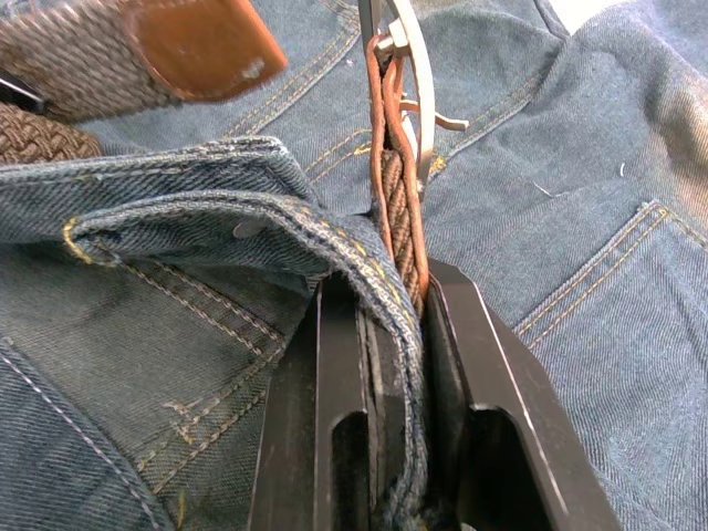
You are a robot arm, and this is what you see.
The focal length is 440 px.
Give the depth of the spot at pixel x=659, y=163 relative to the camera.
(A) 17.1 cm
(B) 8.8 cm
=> A
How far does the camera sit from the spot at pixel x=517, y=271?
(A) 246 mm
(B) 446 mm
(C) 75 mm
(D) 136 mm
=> D
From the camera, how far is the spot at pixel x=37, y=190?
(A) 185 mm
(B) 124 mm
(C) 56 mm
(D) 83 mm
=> D
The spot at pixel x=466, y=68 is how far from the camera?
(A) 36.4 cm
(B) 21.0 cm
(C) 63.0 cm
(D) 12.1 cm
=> B
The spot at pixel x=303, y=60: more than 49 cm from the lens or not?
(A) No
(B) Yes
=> A
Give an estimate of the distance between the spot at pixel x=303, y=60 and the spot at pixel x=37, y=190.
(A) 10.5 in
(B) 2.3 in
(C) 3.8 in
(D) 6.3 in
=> D
